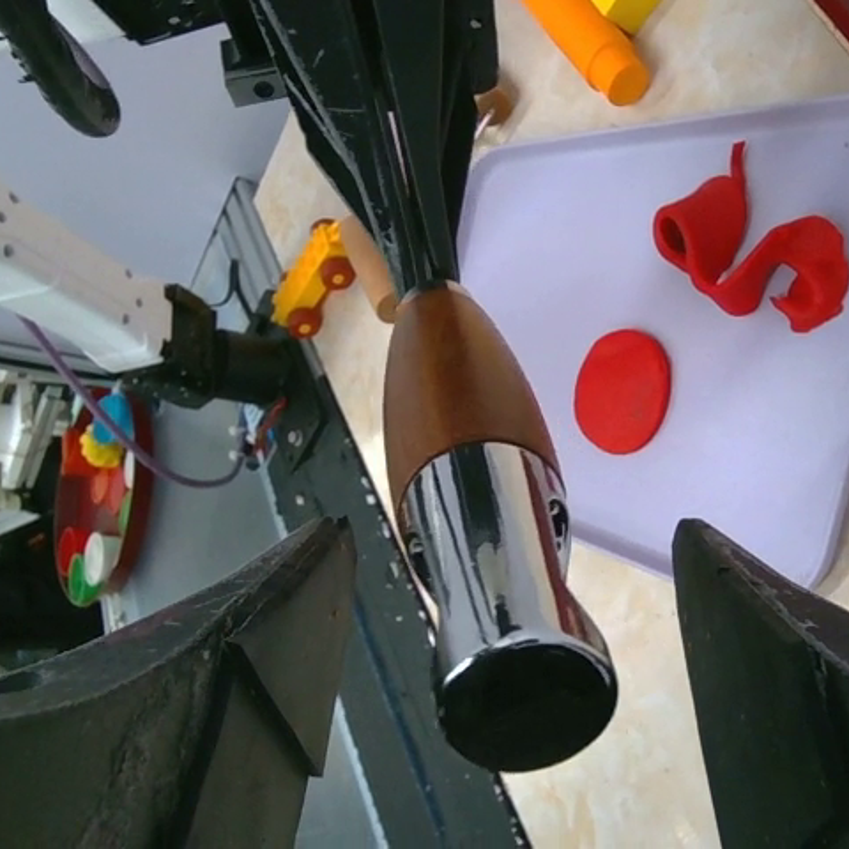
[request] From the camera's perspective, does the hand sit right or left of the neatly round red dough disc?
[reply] Left.
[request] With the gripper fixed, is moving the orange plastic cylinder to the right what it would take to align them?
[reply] No.
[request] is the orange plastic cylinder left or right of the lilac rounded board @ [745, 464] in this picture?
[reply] Left.
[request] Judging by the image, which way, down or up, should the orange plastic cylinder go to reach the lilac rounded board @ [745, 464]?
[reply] Down.
